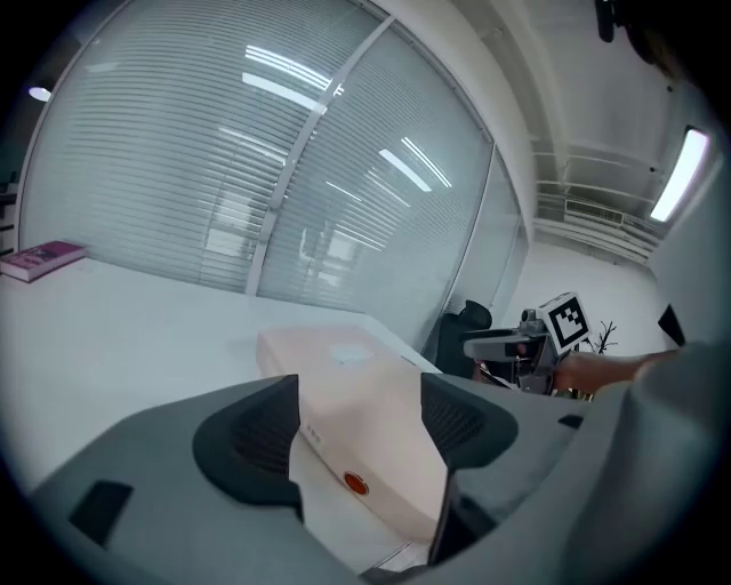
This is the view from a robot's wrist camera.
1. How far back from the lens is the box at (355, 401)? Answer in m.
~0.187 meters
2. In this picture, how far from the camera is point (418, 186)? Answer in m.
~0.711 meters
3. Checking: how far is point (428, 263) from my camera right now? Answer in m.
~0.917 meters
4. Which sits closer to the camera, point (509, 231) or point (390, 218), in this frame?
point (390, 218)
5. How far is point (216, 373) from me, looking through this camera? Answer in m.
~0.192 meters
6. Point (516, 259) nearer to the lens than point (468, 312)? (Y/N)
N
